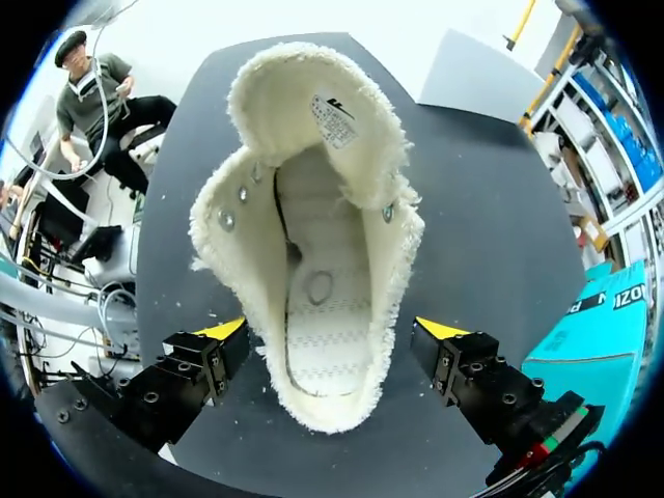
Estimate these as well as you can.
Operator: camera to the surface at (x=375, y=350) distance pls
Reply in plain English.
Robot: Estimated at 10.8 centimeters.
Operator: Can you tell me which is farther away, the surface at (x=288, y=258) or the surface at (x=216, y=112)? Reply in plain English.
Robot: The surface at (x=216, y=112) is farther.
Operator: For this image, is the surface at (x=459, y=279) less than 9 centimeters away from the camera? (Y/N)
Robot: N
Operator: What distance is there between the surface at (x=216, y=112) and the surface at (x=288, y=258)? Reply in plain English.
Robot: That's roughly 24.7 centimeters.
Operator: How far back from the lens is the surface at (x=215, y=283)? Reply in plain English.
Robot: Somewhere near 16.4 centimeters.
